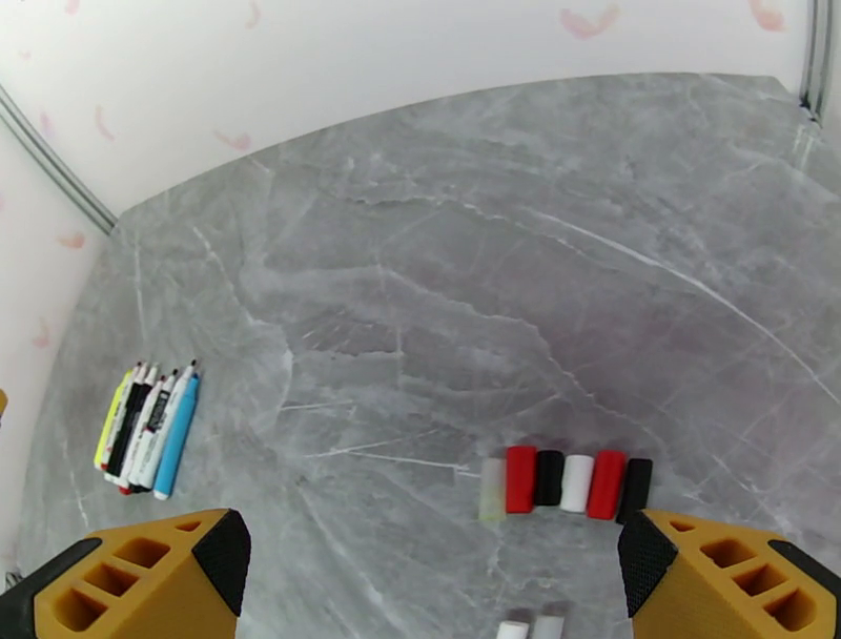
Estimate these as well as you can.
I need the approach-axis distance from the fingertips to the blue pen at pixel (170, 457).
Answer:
178 mm
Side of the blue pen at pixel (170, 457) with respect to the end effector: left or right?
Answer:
left
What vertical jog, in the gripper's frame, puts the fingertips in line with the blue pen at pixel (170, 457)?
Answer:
down 171 mm
